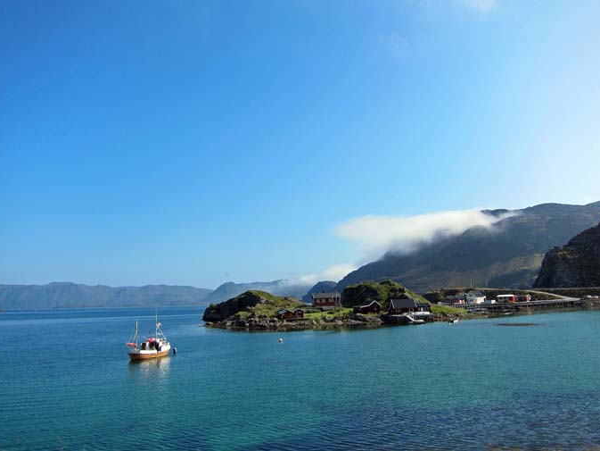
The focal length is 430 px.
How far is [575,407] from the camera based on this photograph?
33264mm

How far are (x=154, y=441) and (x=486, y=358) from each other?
4567cm

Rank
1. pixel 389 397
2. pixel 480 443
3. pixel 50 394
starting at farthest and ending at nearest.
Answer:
pixel 50 394
pixel 389 397
pixel 480 443

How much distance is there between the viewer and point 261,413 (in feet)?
121

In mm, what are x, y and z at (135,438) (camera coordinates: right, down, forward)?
(-12107, 15660, 31736)

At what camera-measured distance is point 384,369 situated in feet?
179

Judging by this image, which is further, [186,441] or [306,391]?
[306,391]

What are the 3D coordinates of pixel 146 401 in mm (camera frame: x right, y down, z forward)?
(-15500, 17868, 43701)

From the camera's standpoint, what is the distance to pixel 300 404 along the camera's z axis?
129 ft

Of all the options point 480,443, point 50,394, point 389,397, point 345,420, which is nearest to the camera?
point 480,443

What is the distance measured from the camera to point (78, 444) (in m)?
30.8

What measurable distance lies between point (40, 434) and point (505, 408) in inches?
1442

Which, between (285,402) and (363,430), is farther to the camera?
(285,402)

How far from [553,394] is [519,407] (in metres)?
6.09

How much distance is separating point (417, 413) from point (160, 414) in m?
22.1

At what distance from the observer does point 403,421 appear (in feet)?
105

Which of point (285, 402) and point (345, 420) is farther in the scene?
point (285, 402)

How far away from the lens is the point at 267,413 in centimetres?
3690

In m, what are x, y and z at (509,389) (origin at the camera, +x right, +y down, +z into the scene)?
(19.70, 15.51, 40.28)

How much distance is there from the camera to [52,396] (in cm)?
4766

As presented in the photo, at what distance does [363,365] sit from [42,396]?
1513 inches

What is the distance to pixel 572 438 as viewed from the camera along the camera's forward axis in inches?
1049

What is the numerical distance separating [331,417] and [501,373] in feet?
80.3
